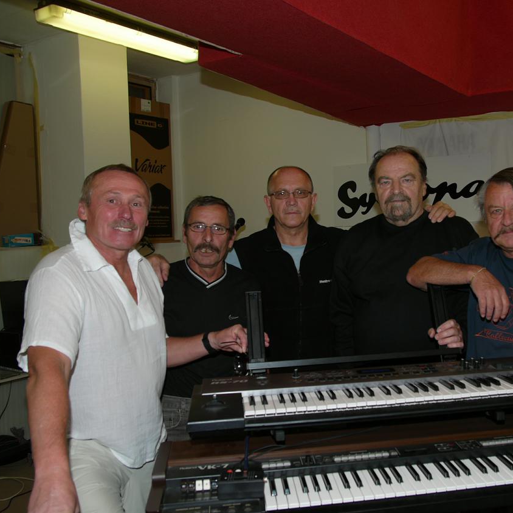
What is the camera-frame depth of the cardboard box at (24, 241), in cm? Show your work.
Edge pixels: (1, 241), (41, 239)
True span across the view ≈ 25.3 cm
Span in pixels = √((41 − 1)² + (241 − 239)²) = 40 px
Focal length ≈ 590 px
Distance = focal length × true span ÷ span in pixels = 590 × 25.3 ÷ 40 = 373.2 cm
